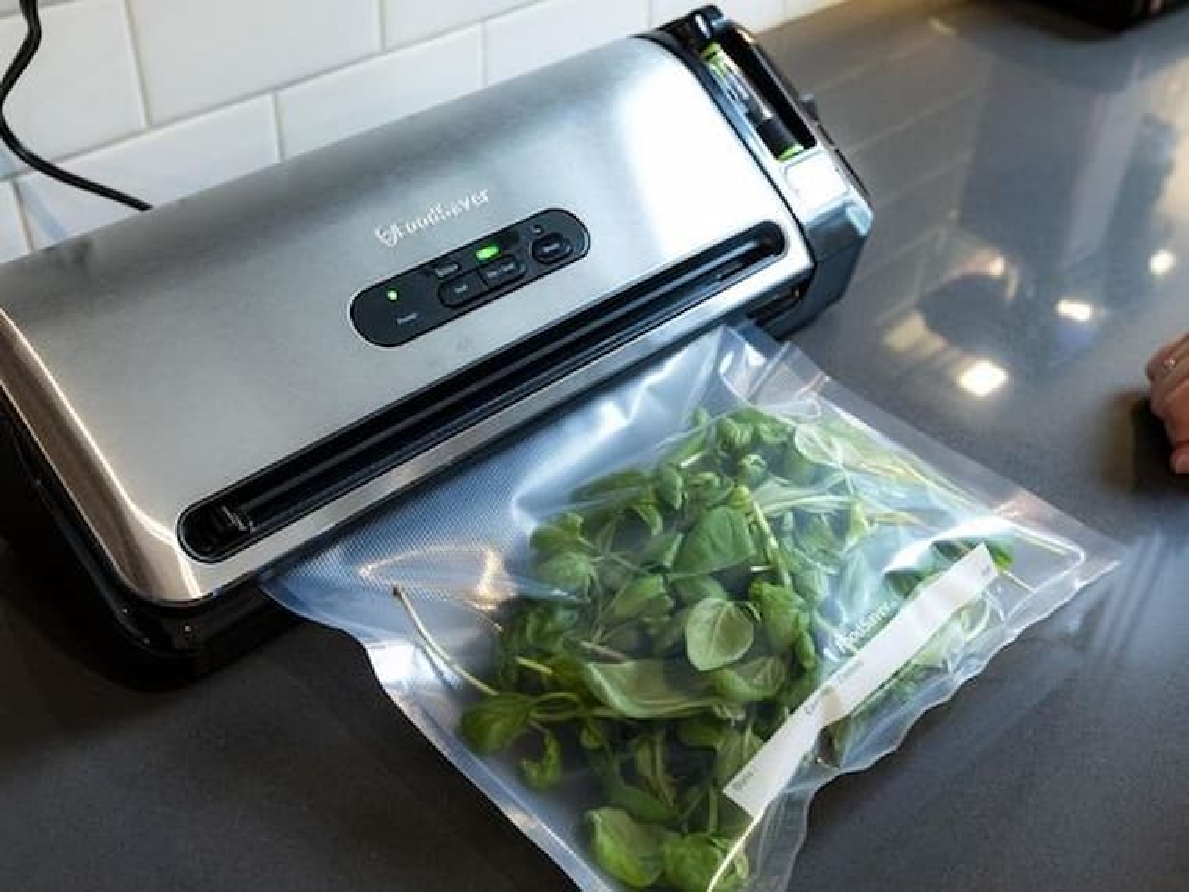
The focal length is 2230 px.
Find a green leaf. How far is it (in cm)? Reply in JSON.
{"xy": [648, 689], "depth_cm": 87.8}
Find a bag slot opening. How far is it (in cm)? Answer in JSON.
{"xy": [465, 401], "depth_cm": 97.6}
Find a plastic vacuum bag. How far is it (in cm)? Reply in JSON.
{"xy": [693, 611], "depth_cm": 88.6}
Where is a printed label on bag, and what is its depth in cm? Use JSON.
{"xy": [861, 679], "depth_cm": 89.2}
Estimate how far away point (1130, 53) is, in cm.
143.9
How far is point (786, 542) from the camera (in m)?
0.927
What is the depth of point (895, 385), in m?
1.102
